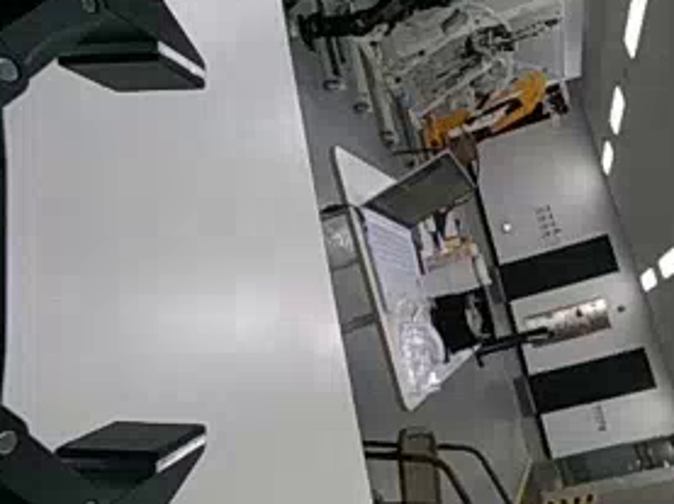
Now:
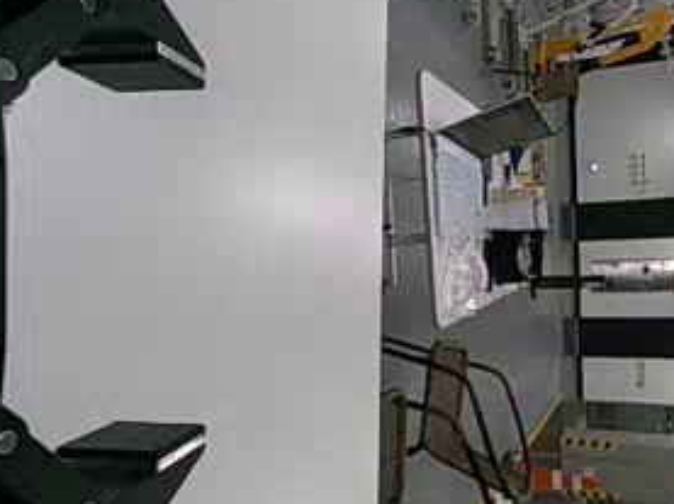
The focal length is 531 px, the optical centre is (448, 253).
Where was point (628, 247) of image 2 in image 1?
[558, 295]
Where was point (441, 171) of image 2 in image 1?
[375, 244]
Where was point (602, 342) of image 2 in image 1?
[555, 394]
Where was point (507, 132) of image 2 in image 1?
[428, 196]
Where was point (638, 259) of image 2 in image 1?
[569, 305]
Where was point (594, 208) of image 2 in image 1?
[516, 266]
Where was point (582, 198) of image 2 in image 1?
[503, 259]
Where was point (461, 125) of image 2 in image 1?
[382, 196]
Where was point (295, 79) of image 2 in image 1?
[211, 149]
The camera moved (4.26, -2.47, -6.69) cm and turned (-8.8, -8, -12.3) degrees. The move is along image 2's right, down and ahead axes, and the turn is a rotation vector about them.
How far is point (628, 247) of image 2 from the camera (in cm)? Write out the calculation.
Same point in image 1: (558, 295)
Lens distortion: small
With the camera's turn undone = (558, 295) rotated by (8.8, 8, 12.3) degrees = (634, 245)
Parallax in x = 634 - 628 = 6 px, too small to triangulate
Estimated depth ~ 972.0 cm
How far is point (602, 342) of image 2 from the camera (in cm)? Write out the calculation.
Same point in image 1: (555, 394)
Lens distortion: small
With the camera's turn undone = (555, 394) rotated by (8.8, 8, 12.3) degrees = (605, 341)
Parallax in x = 605 - 602 = 3 px, too small to triangulate
Estimated depth ~ 986.7 cm
